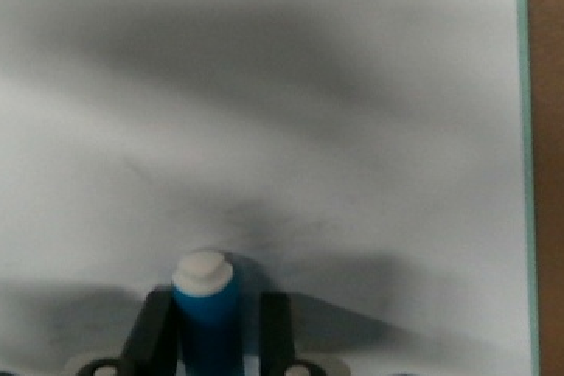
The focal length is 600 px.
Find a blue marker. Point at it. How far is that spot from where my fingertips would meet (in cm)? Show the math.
Where the fingertips would meet: at (222, 331), depth ≈ 16.4 cm
Blue marker: at (213, 361), depth ≈ 15.1 cm
Ahead = object depth − fingertip depth = 15.1 − 16.4 = -1.3 cm
Right of the fingertips ≈ -0.1 cm
Down from the fingertips ≈ 0.3 cm
Straight-line distance = √(ahead² + right² + down²) = √((-1.3)² + (-0.1)² + 0.3²) = 1.3 cm
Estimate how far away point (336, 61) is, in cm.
14.6
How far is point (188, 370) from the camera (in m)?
0.154
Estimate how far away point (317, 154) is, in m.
0.151
